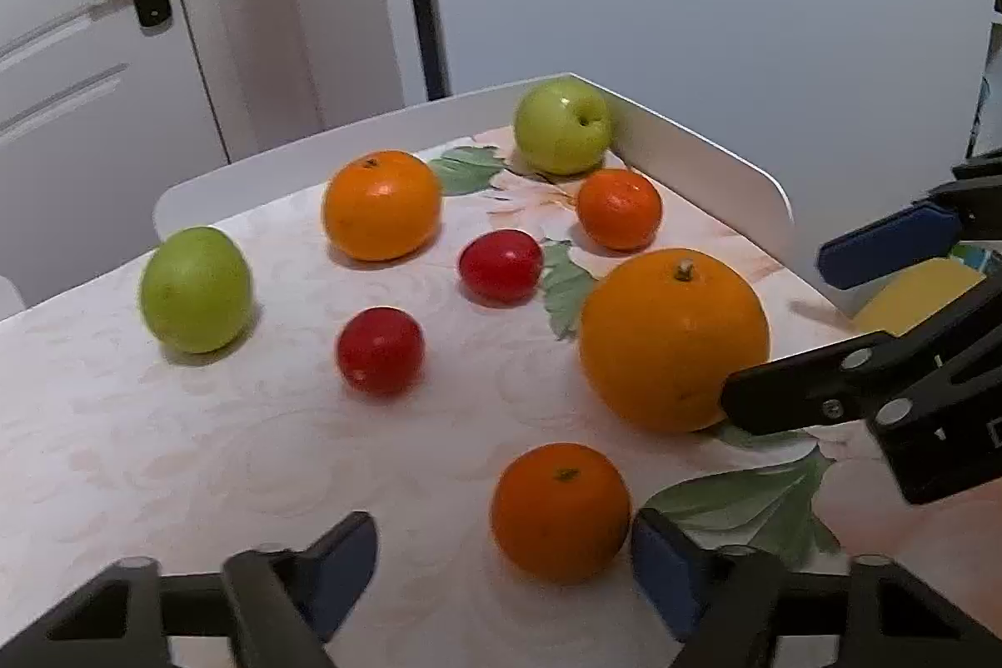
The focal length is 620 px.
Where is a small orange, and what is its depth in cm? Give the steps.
Pixel: (560, 514)
Edges: (497, 546), (624, 482)
Size in pixels = √((624 − 497)² + (546 − 482)²) = 142 px
True size ≈ 3.5 cm
Depth = focal length × true size ÷ size in pixels = 620 × 3.5 ÷ 142 = 15.3 cm
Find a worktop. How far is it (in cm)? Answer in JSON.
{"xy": [97, 472], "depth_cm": 20.6}
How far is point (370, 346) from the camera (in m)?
0.208
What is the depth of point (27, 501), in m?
0.196
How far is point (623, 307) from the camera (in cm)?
17.9
